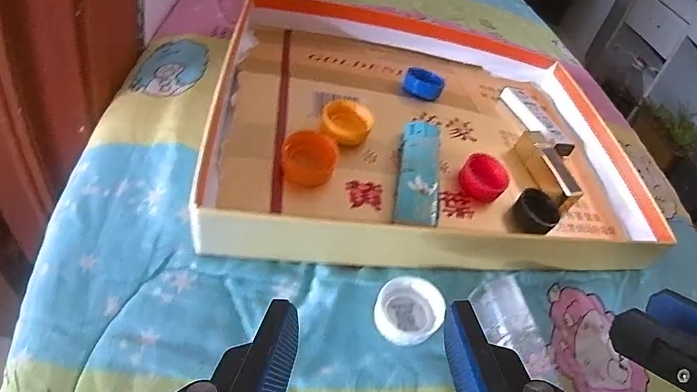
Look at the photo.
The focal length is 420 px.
Operator: Which side of the image, right or left, is farther from the red cap near [482, 175]?
Robot: left
Operator: Moving the red cap near [482, 175] away from the photo's centre by pushing: which side is the pusher on, right or left?
Robot: left
